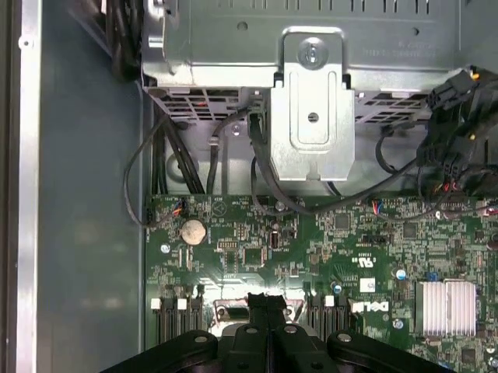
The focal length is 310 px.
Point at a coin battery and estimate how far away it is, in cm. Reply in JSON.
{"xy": [193, 229], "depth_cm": 24.9}
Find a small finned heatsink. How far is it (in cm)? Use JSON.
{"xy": [449, 307], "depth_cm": 25.1}
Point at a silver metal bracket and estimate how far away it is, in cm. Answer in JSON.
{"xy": [313, 116], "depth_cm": 17.8}
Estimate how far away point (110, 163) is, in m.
0.189
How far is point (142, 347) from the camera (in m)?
0.249
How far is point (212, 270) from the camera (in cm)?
25.6
